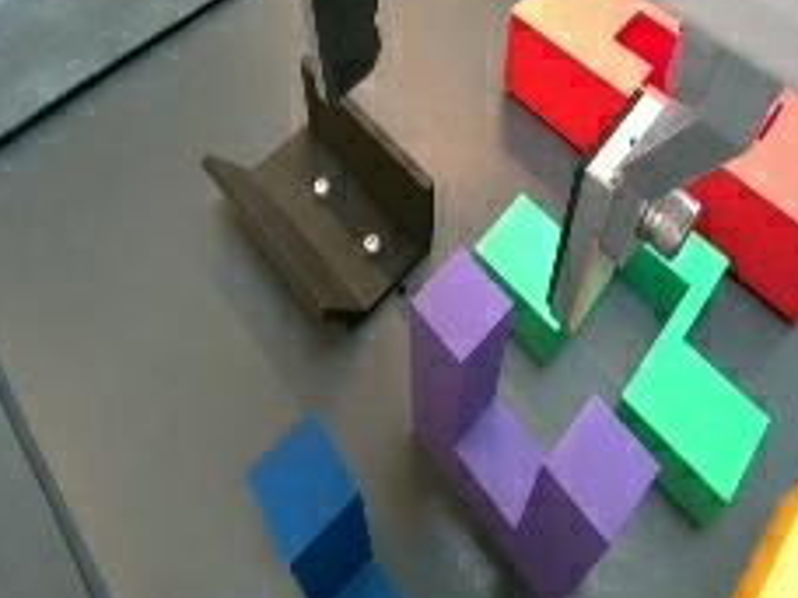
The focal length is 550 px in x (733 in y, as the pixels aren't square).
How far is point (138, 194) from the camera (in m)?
0.378
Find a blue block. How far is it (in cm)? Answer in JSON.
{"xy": [306, 491], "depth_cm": 18.8}
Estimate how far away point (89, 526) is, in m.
0.282
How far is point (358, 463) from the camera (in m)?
0.297
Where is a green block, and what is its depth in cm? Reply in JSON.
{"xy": [519, 250], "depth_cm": 31.9}
